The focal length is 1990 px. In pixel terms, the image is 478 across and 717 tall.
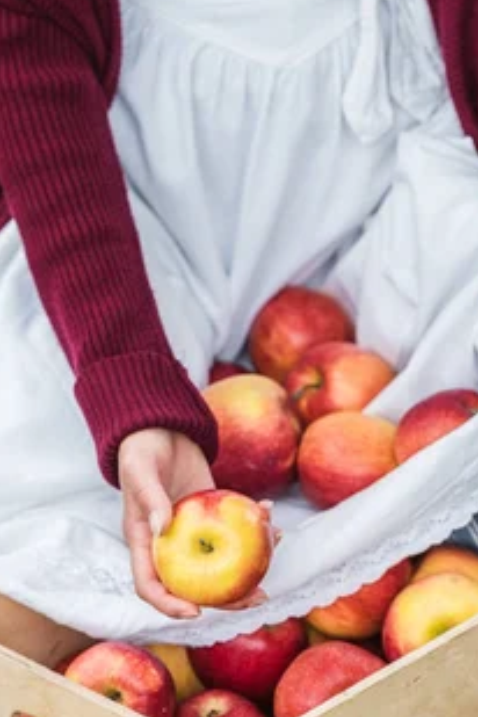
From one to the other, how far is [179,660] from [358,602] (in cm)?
20

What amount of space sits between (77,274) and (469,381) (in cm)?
47

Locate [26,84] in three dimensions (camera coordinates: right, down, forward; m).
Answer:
(-0.23, -0.29, 2.13)

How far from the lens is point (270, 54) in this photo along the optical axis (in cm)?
228

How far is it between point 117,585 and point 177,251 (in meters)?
0.47

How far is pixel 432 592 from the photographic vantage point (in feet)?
6.57

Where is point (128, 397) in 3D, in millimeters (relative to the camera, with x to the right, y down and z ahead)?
(-108, 39, 1952)

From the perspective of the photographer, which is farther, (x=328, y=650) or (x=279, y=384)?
(x=279, y=384)

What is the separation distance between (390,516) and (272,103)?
1.78ft

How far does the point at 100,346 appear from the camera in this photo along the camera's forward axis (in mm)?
2006

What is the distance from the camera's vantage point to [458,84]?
7.40ft

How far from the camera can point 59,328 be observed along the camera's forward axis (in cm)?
208

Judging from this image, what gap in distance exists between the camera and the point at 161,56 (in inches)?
89.5

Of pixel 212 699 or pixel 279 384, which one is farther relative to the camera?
pixel 279 384

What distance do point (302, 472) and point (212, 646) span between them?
0.82 ft

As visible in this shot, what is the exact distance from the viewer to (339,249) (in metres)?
2.40

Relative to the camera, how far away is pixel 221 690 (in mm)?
2041

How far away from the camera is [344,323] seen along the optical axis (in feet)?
7.84

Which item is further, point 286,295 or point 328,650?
point 286,295

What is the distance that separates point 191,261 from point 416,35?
0.37m

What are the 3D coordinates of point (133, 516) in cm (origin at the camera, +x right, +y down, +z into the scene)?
(-10, 15, 192)
